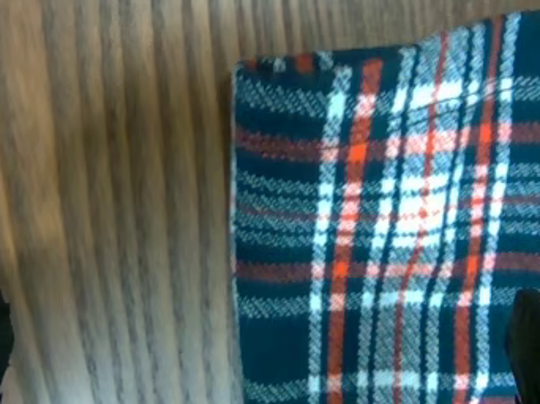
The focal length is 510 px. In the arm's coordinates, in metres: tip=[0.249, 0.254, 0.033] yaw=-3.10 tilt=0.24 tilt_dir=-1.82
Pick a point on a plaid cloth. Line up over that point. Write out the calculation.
Plaid cloth: pixel (499, 196)
Going straight down, the gripper lands at: (248, 224)
Error right in the image: about 0.068 m
Error up in the image: about 0.006 m
Image right, in the arm's axes = (cos(yaw), sin(yaw)) = (cos(-3.10), sin(-3.10)) = (-0.999, -0.042)
Image up, in the arm's axes = (-sin(yaw), cos(yaw)) = (0.042, -0.999)
Move = error right * image right + error up * image up = 0.068 * (-0.999, -0.042) + 0.006 * (0.042, -0.999) = (-0.068, -0.009) m
New position = tip + move = (0.249, 0.254) + (-0.068, -0.009) = (0.181, 0.245) m
Length of the move = sqrt((-0.068)^2 + (-0.009)^2) = 0.069 m
Lined up already (within 0.02 m)? 0.069 >= 0.02, so no
